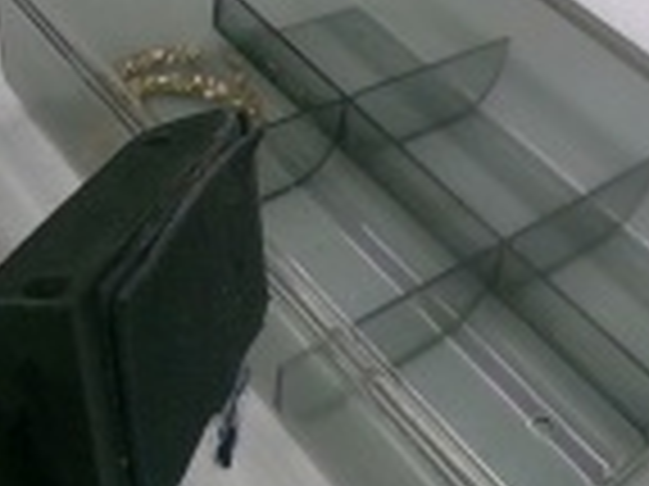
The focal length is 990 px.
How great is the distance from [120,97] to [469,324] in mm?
92

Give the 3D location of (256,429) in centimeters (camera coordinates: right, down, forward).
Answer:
(-1.3, 3.8, 21.5)

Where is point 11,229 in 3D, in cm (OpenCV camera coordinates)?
(-7.0, -0.4, 24.6)

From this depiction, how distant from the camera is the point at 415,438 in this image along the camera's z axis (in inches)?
6.40

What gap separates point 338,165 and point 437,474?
0.11m

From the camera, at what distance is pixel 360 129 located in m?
0.25

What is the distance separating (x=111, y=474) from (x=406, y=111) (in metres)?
0.20

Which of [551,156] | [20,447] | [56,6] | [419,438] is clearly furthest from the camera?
[551,156]

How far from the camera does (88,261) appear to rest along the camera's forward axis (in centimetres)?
7.5

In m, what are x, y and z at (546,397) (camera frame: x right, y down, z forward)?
(0.050, 0.035, 0.220)

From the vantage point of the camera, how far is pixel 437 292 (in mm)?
231

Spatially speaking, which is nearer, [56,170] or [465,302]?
[465,302]

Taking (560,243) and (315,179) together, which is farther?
(315,179)

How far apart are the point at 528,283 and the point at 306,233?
2.33 inches

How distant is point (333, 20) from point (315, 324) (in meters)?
0.16

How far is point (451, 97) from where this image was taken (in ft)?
0.91

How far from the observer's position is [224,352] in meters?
0.10

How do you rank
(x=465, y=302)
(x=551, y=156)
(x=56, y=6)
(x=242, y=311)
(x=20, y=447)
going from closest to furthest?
(x=20, y=447), (x=242, y=311), (x=465, y=302), (x=56, y=6), (x=551, y=156)

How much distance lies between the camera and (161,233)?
0.08 metres

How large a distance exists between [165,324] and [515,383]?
0.15 meters

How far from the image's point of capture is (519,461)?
21.0 cm

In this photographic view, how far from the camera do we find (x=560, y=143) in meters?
0.28
